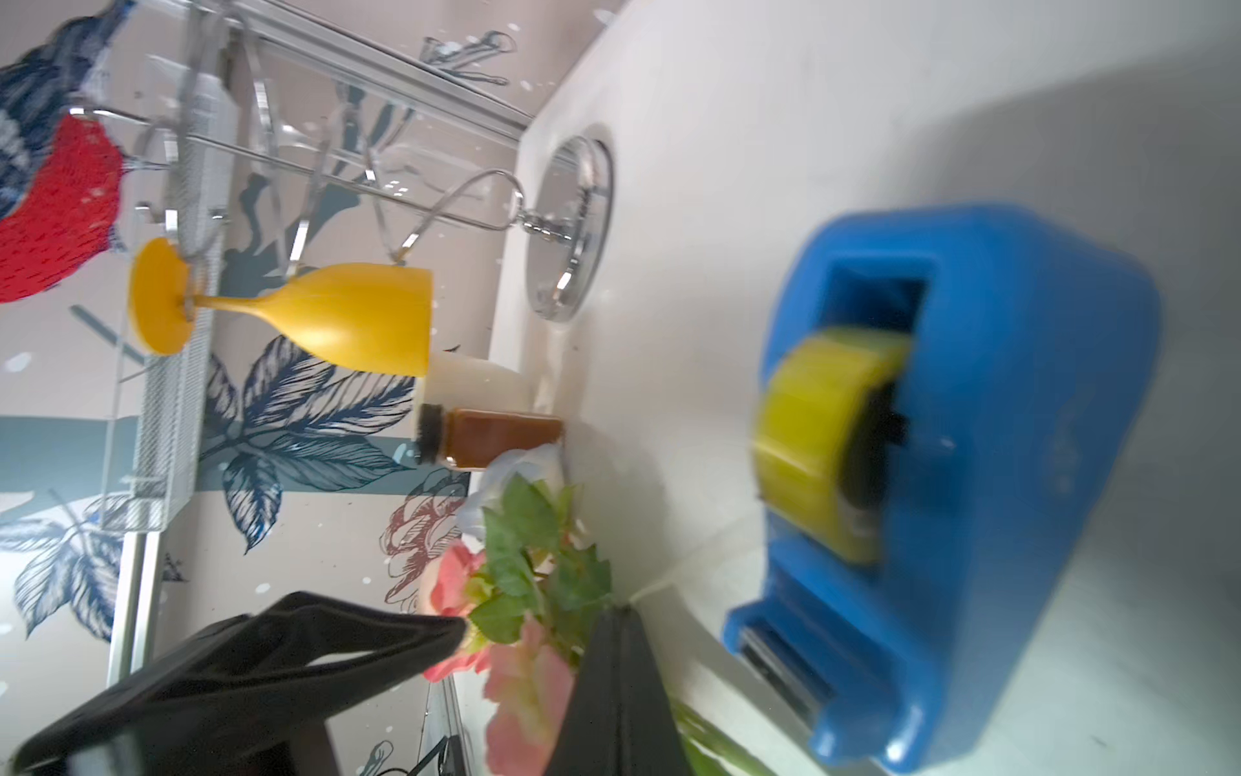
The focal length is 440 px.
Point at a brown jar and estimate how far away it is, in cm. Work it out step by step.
Pixel: (463, 438)
Opposite edges: (418, 434), (538, 446)
Span in pixels = sqrt((538 - 418)^2 + (446 - 434)^2) = 121 px
True span ≈ 8.7 cm
Distance = focal length * true span / span in pixels = 440 * 8.7 / 121 = 31.6 cm
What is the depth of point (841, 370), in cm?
8.5
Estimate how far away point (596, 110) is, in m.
0.376
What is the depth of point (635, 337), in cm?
27.3
